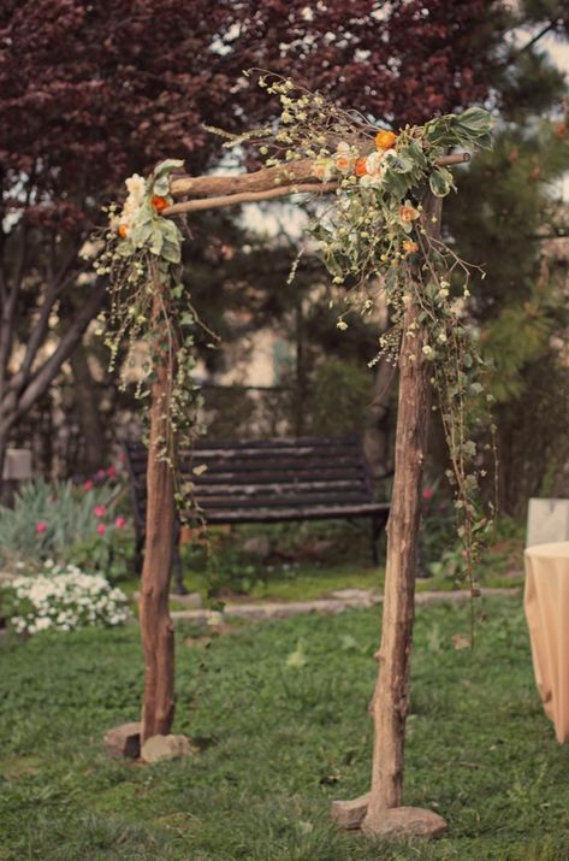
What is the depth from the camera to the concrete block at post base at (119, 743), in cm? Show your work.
Opposite edges: (132, 722), (132, 760)
Actual span parallel to the image plane ≈ 14.2 cm
Apparent span = 760 - 722 = 38 px
Focal length ≈ 1260 px
Distance from the camera = focal length × actual span / apparent span = 1260 × 14.2 / 38 = 470.8 cm
